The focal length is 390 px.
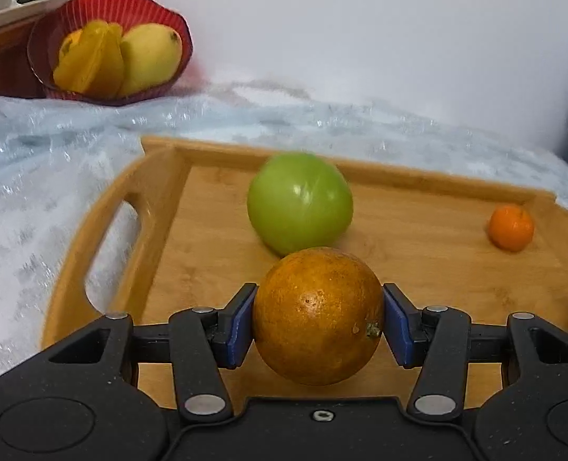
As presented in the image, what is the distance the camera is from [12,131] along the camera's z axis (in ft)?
0.980

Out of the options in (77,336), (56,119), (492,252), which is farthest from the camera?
(56,119)

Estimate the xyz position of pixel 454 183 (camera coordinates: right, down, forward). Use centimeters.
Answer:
(14.6, -3.9, 31.5)

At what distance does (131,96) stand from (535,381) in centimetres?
44.0

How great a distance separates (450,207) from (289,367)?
0.782ft

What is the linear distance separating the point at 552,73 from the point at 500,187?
1.537 feet

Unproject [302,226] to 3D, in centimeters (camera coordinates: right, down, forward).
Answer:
(1.0, -0.2, 20.7)

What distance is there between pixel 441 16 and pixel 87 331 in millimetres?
646

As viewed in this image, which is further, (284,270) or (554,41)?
(554,41)

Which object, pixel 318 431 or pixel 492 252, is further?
pixel 492 252

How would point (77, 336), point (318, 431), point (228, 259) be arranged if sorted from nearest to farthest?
point (318, 431) → point (77, 336) → point (228, 259)

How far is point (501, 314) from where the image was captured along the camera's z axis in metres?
0.219

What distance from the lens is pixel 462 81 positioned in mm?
595

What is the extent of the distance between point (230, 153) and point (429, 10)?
454 millimetres

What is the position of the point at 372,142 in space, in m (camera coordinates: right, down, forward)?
(0.097, -0.097, 0.420)

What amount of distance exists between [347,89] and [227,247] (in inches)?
18.34

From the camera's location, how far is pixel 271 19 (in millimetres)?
541

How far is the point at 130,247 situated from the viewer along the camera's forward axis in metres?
0.229

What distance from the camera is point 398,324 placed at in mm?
112

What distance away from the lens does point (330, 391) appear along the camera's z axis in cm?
17.1

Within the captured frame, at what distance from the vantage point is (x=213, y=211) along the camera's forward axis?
262 millimetres

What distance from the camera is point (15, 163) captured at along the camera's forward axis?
0.284 metres
